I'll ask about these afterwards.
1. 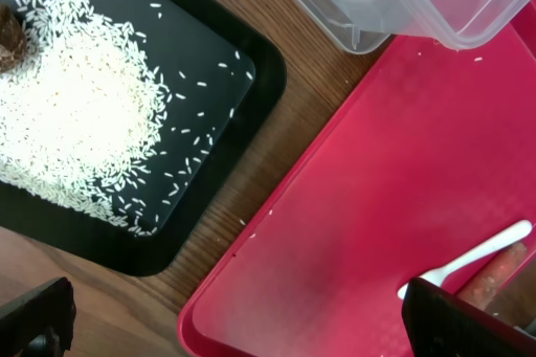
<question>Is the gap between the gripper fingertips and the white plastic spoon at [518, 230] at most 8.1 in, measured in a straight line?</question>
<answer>No.</answer>
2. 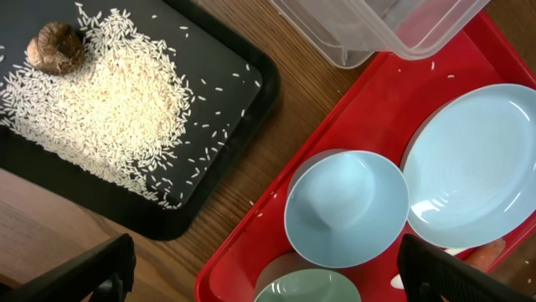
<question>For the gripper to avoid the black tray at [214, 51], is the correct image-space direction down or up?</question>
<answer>down</answer>
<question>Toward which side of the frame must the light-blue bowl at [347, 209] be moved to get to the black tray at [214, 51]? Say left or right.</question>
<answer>left</answer>
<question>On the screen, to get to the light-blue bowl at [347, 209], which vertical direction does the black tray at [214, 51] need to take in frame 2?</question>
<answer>down</answer>
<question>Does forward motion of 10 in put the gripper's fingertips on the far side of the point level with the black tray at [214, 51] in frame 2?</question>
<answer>Yes.</answer>
